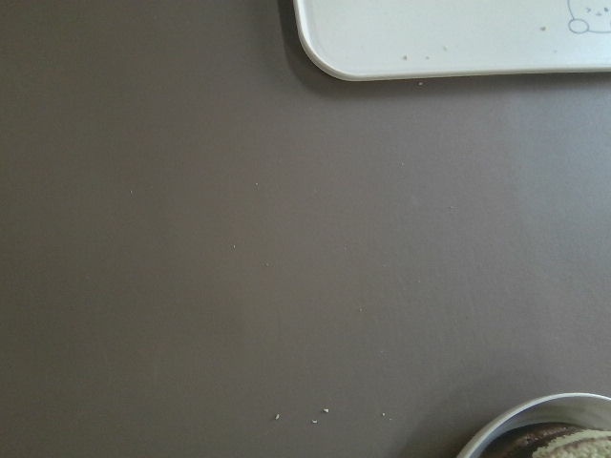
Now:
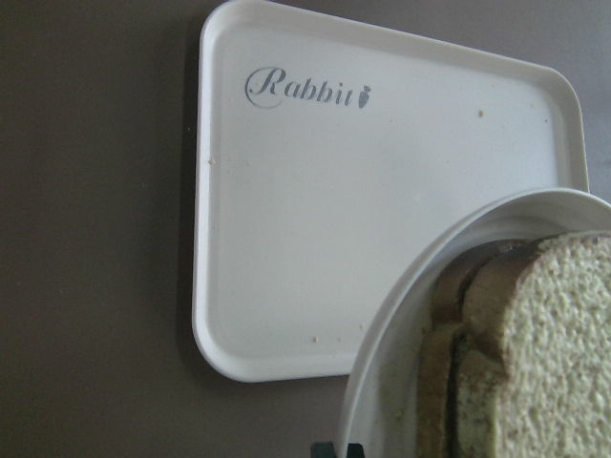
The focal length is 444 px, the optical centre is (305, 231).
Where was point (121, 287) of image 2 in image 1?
[235, 17]
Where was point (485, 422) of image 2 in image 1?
out of view
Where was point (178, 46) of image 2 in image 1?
out of view
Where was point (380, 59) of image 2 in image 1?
out of view
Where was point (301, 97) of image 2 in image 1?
out of view
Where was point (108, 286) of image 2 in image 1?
[224, 16]
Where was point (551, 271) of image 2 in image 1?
out of view
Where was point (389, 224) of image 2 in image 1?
out of view
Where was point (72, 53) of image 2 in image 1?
out of view
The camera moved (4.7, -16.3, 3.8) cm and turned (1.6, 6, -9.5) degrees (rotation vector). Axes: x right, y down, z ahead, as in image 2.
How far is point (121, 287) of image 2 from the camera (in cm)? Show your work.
Match in image 1: (235, 17)
Lens distortion: small
With the camera's turn undone = (235, 17) rotated by (-1.6, -6, 9.5) degrees = (224, 16)
Parallax in y = 16 - 287 = -271 px
Pixels from centre = 16 - 231 = -215 px
Depth = (focal length * move down - pixels from centre * move ahead) / parallax = (444 * (-16.3) - (-215) * 3.8) / (-271) = (-7237.2 - (-817)) / (-271) = -6420.2 / (-271) = 23.7 cm
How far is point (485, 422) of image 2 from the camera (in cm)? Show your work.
Match in image 1: out of view, so can't triangulate
Depth by eye: about 13.5 cm
